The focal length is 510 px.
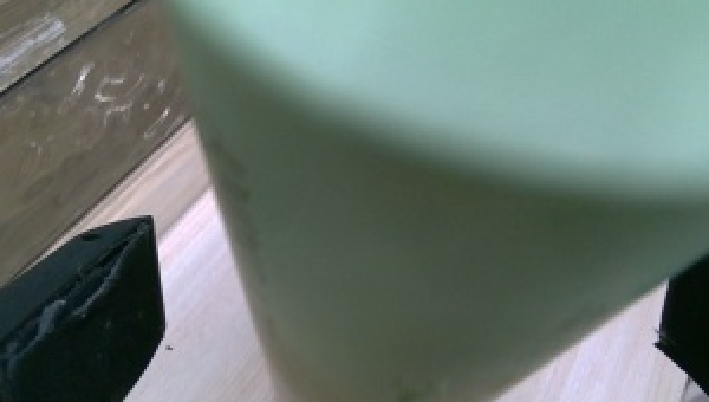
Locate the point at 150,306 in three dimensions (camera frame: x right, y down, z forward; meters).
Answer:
(-0.034, 0.017, 0.085)

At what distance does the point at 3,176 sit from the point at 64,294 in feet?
0.70

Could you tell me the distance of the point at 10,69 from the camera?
0.909ft

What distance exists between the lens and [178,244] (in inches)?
9.01

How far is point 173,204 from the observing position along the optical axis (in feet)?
0.79

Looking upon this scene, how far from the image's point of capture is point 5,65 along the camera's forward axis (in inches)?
10.98

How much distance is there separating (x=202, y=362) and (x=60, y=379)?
0.479 ft

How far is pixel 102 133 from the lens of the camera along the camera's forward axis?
10.20 inches

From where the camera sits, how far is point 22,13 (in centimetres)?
30.0

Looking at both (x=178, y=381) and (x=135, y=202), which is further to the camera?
(x=135, y=202)

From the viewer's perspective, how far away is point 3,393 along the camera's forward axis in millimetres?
57

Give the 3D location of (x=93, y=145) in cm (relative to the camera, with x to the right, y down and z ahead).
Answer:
(-12.9, -2.7, 25.5)

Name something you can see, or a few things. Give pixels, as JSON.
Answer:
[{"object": "bottle", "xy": [433, 197]}]

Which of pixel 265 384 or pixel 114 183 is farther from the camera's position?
pixel 114 183

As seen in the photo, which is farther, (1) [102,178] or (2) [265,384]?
(1) [102,178]

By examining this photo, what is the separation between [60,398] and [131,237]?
0.03 meters

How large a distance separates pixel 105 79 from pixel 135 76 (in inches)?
0.62

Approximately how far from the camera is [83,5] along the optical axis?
0.31 meters
